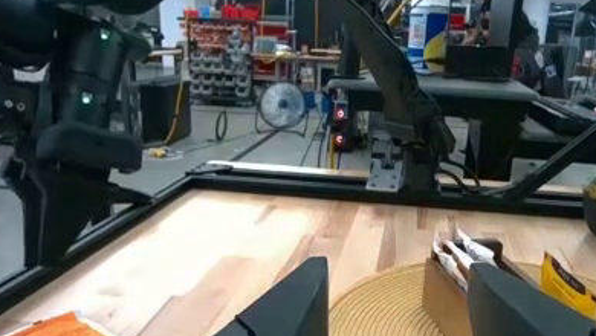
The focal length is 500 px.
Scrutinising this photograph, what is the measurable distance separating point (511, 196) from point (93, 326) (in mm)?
572

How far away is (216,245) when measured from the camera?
24.00 inches

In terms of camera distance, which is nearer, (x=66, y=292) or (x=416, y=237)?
(x=66, y=292)

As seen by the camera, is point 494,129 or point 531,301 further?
point 494,129

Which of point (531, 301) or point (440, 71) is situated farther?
point (440, 71)

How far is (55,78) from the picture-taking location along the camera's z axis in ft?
1.422

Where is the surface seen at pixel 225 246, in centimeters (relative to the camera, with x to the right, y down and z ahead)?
(-8.5, 9.5, 60.5)

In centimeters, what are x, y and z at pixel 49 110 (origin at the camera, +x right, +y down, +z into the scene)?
(-19.7, -4.5, 42.5)

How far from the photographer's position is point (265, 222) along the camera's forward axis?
0.675 m

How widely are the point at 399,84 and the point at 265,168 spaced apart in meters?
0.282

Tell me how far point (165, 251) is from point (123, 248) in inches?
2.08

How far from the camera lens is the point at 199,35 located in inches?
189.29

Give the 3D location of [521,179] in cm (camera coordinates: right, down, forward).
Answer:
(34.2, 1.7, 71.9)

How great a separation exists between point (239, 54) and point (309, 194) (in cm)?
421.6

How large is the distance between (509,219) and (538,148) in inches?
14.16

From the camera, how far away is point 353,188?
0.767 metres

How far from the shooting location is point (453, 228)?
0.647 meters

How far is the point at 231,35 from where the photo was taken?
477.5 centimetres

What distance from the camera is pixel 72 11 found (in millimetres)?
435

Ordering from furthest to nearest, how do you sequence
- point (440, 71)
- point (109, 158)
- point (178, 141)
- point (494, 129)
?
point (178, 141)
point (440, 71)
point (494, 129)
point (109, 158)

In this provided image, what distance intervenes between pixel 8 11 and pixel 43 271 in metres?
0.254

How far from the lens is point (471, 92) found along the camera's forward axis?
39.48 inches

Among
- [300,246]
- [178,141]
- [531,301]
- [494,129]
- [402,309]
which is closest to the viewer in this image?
[531,301]
